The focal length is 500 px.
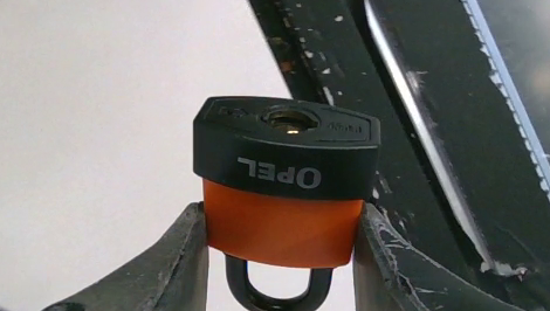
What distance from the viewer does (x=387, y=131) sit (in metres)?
0.37

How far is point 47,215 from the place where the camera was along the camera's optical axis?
0.37m

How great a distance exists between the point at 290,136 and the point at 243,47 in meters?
0.26

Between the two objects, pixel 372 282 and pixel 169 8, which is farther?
pixel 169 8

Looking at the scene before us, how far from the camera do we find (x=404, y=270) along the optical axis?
0.09m

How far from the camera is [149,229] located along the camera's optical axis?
0.37 metres

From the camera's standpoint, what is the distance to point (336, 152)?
0.12 metres

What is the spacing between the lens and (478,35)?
1.180 feet

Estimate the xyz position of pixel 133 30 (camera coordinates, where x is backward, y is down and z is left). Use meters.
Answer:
(-0.362, -0.089, 0.100)

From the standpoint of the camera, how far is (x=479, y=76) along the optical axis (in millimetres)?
360

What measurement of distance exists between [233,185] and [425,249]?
0.28m

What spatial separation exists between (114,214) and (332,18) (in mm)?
213

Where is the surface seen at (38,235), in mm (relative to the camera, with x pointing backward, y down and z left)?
(-369, 58, 171)

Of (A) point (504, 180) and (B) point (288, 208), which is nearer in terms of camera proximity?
(B) point (288, 208)

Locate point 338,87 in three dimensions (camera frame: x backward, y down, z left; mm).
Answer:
(-363, -50, -46)

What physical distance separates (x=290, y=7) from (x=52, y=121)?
18.9 cm

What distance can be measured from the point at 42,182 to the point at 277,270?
0.596 feet

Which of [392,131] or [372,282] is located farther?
[392,131]

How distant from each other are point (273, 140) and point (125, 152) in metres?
0.27

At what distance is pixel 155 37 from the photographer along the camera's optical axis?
0.36 metres

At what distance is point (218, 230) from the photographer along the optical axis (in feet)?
0.44
